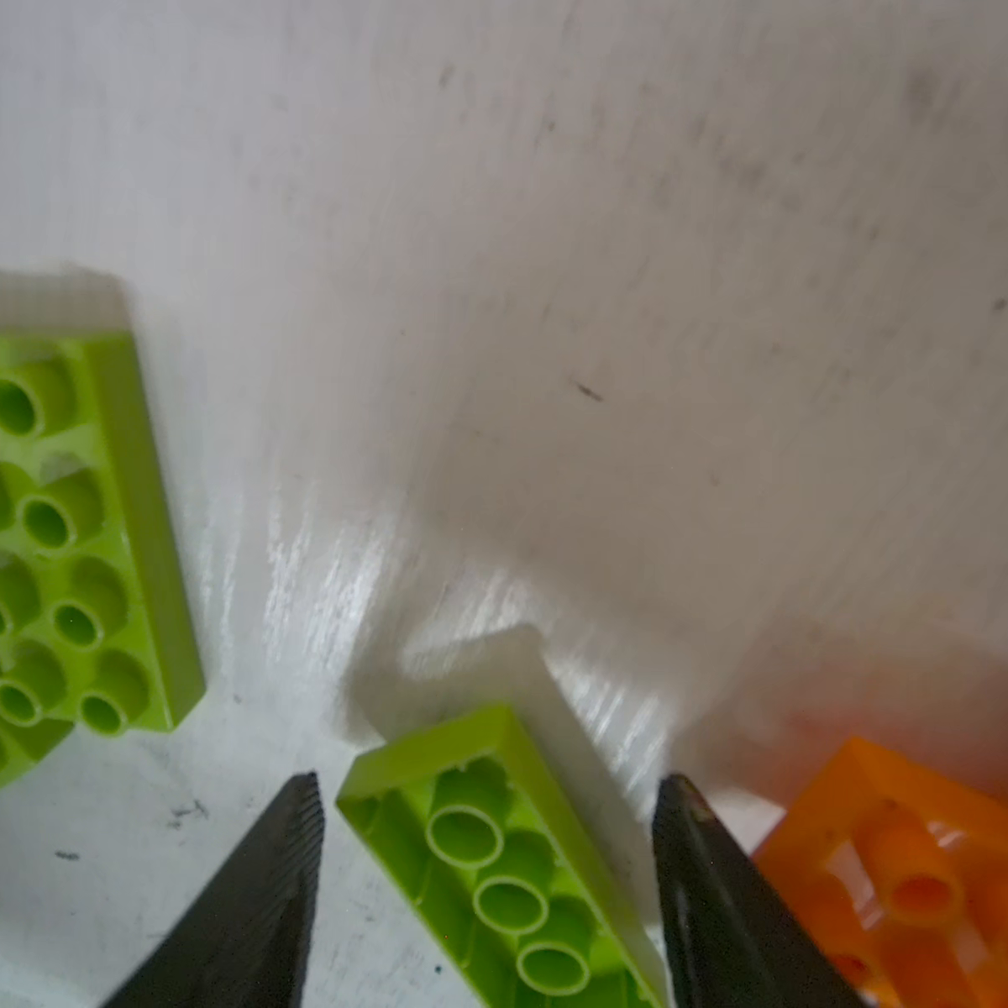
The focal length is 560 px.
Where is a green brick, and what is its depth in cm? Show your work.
Position in the image: (25, 407)
Edges: (0, 331), (82, 720)
Apparent size = sqrt((82 - 0)^2 + (720 - 331)^2) = 398 px
True size ≈ 5.9 cm
Distance from the camera = focal length * true size / apparent size = 560 * 5.9 / 398 = 8.3 cm
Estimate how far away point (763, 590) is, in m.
0.088
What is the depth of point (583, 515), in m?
0.088
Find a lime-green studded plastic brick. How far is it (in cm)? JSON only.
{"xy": [451, 803], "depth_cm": 9.1}
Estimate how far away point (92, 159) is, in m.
0.078
